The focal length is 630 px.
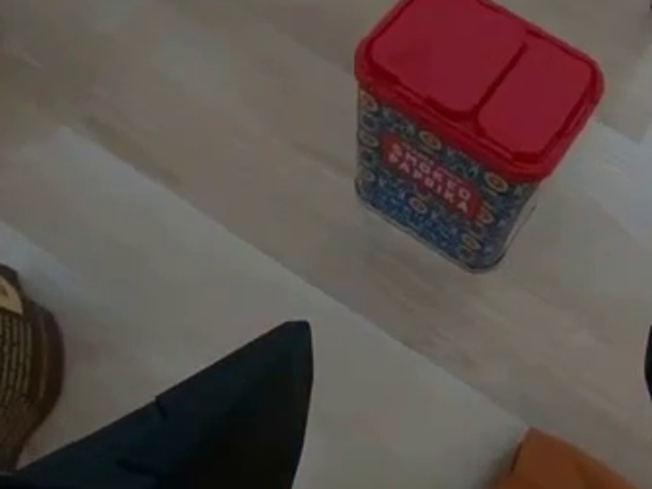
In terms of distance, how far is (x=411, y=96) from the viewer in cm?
17.7

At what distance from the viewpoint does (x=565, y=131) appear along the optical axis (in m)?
0.173

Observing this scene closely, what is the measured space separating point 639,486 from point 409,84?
158mm

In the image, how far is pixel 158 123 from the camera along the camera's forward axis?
27.0cm

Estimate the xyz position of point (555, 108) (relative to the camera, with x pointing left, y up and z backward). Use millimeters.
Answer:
(-65, 39, -173)

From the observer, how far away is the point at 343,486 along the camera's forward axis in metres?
0.215

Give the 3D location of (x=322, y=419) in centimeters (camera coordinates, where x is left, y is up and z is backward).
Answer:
(0.1, -6.0, -22.3)

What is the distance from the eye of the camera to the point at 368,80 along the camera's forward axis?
0.182 m

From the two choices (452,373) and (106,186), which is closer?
(452,373)

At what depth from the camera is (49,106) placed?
0.901 ft

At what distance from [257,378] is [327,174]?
0.183 metres

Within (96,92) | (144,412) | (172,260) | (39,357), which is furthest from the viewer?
(96,92)

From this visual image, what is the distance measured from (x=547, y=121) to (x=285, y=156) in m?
0.119

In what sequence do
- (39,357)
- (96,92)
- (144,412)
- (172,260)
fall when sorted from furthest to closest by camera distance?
(96,92), (172,260), (39,357), (144,412)

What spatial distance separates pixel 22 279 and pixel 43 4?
0.127 metres

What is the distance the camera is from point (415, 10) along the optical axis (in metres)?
0.187

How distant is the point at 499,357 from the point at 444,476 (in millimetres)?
46

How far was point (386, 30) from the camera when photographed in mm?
185

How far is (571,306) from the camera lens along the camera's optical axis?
0.233m

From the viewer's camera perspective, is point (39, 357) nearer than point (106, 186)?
Yes

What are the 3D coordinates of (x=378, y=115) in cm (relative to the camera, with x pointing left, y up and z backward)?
(-1.6, 3.9, -19.4)

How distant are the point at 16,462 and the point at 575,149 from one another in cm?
23.7

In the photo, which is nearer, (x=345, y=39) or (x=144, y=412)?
(x=144, y=412)
